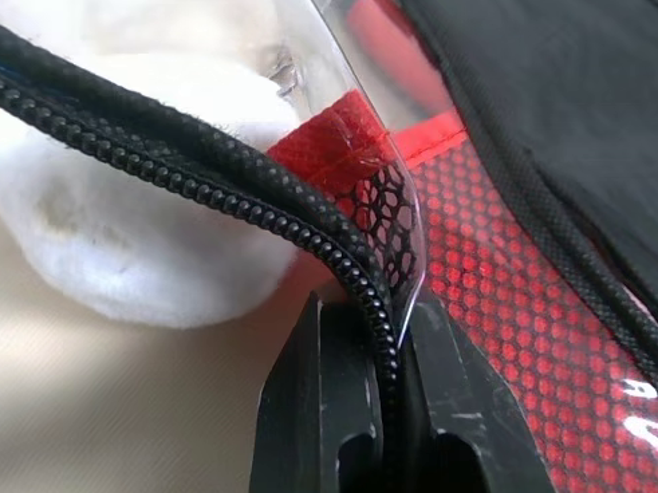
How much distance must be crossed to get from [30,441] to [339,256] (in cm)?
7.2

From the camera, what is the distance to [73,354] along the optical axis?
10.2cm

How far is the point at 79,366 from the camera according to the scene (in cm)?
10.1

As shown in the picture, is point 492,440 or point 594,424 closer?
point 492,440

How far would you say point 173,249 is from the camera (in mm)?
89

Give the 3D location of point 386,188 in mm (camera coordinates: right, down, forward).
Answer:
(8, -9, 78)

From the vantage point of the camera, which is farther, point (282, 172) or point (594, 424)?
point (594, 424)

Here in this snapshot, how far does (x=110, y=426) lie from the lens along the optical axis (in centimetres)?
9.7

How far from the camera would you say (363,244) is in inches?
2.63

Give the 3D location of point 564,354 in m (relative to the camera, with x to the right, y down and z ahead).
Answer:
(0.046, 0.021, 0.103)

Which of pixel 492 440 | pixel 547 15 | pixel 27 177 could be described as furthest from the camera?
pixel 547 15

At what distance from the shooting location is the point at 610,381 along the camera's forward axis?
0.101 metres

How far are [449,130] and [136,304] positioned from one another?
8.7cm

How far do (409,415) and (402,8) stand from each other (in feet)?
0.454

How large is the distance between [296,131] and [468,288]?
0.171ft

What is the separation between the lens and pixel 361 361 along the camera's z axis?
0.215 feet

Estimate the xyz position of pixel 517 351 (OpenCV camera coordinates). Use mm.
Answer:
(37, 20, 103)

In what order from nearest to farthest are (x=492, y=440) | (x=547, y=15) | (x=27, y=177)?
1. (x=492, y=440)
2. (x=27, y=177)
3. (x=547, y=15)

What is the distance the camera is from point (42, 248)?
87mm

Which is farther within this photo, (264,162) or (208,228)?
(208,228)

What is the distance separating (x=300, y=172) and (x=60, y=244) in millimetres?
42

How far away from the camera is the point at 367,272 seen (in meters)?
0.067

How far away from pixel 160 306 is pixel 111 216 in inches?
0.84
